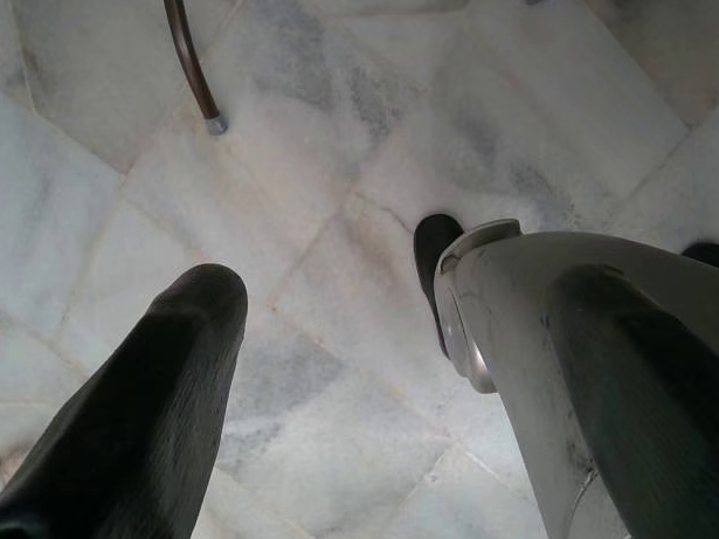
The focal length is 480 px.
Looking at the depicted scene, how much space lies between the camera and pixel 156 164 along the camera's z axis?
607 millimetres

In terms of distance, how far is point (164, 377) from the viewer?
2.56 inches

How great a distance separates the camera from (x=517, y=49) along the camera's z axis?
21.63 inches

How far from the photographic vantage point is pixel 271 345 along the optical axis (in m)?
0.619

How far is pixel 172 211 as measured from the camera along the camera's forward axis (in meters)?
0.612

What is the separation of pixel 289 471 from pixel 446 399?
0.229 metres

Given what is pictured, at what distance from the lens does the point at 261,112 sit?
0.586 metres

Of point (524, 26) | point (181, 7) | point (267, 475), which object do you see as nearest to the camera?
point (181, 7)

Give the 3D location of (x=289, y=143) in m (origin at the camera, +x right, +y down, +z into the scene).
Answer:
(-0.087, -0.156, 0.588)

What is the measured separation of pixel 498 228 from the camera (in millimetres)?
347

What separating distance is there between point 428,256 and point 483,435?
243 millimetres

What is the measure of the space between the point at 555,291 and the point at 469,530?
0.627 metres

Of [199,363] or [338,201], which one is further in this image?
[338,201]

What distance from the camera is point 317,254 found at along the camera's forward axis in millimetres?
600

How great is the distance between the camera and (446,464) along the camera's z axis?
2.014 feet

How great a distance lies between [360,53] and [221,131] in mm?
193

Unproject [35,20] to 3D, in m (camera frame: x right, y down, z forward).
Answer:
(-0.408, -0.314, 0.602)

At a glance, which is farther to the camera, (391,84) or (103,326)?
(103,326)

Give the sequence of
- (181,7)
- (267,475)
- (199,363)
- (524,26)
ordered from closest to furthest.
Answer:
1. (199,363)
2. (181,7)
3. (524,26)
4. (267,475)

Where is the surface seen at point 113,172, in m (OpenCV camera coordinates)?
(-0.316, -0.125, 0.615)

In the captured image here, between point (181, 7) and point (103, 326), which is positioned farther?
point (103, 326)

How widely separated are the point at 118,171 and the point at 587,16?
597mm

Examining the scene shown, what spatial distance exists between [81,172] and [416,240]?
1.449 ft
